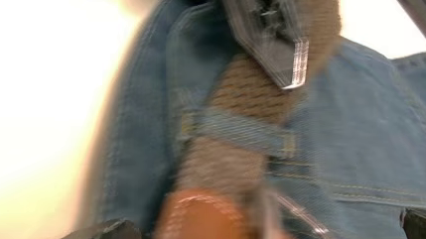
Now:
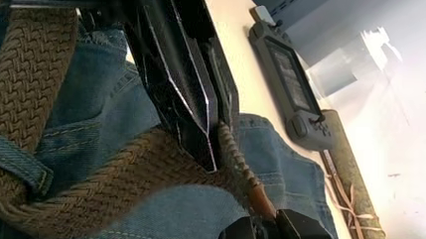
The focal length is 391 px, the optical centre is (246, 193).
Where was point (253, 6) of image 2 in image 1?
out of view
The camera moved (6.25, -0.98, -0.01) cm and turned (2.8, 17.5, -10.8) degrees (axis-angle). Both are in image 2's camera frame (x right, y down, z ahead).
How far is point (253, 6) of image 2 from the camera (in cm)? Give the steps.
Match in image 1: out of view, so can't triangulate
Depth ~ 66.3 cm
